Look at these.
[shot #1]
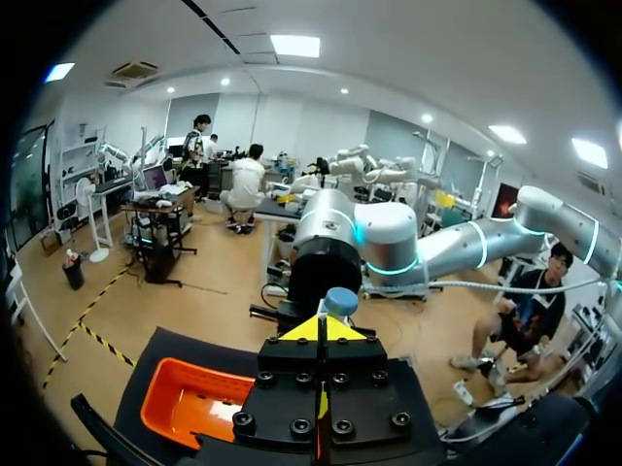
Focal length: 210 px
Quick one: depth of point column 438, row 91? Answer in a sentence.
Point column 438, row 91 sits about 2.11 m away.

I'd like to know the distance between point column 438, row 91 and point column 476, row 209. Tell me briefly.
approx 2.64 m

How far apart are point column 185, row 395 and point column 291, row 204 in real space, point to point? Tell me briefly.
Best guess: 1.35 m.

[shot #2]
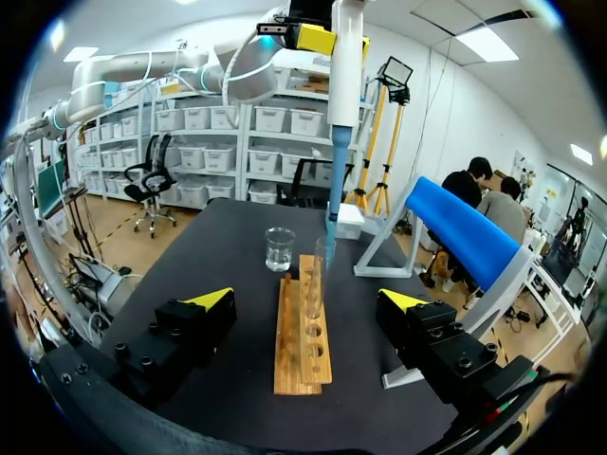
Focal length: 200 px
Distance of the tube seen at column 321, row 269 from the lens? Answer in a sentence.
The camera is 0.21 m from the tube seen at column 321, row 269.

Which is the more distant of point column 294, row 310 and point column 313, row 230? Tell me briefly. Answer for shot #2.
point column 313, row 230

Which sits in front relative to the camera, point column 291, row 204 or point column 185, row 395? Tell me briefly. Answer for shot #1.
Closer: point column 185, row 395

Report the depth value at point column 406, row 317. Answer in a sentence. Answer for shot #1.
Point column 406, row 317 sits about 1.72 m away.

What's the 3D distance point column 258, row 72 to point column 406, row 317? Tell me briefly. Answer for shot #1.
Close to 4.10 m.

